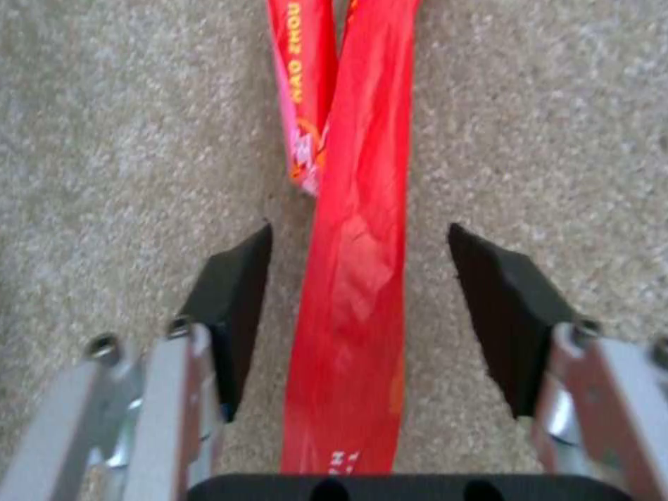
[request] From where the camera sits, does the point at x=555, y=196 lie nearer than the point at x=159, y=27?
[reply] yes
[request] From where the camera sits, does the point at x=176, y=163 lie nearer than the point at x=510, y=161?
[reply] no
[request] From where the camera sits, does the point at x=429, y=243 lie nearer than the point at x=124, y=269?
[reply] yes
[request] What's the distance from my viewpoint to the point at x=645, y=84 in millimetres? Number only.
[reply] 143
[request] How far is the point at x=645, y=84 located from the point at x=555, y=196 in millimetres? Number only.
[reply] 49
